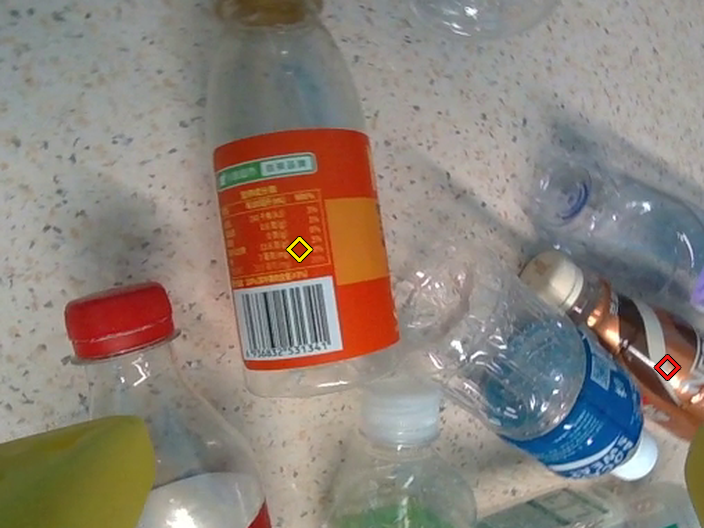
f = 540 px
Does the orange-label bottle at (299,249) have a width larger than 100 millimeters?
no
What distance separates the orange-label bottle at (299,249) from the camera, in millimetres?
around 171 millimeters
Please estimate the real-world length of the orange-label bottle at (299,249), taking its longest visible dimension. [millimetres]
around 74 millimeters
